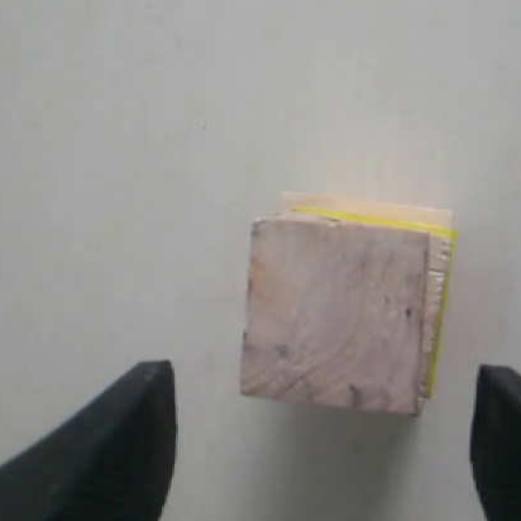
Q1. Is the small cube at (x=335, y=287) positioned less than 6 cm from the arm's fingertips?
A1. yes

